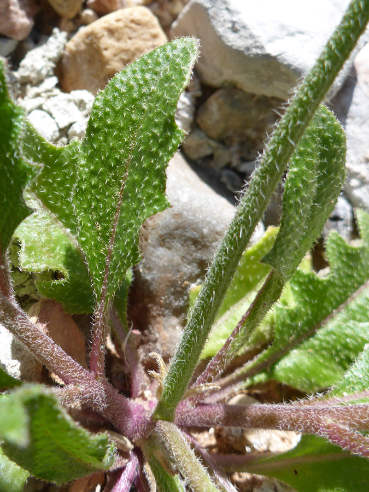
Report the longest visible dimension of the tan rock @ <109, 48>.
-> 19 mm
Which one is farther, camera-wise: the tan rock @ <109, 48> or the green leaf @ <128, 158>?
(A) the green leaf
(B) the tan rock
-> B
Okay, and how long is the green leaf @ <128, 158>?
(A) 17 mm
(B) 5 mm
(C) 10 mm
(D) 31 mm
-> D
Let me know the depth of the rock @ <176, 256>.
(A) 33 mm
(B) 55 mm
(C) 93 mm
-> C
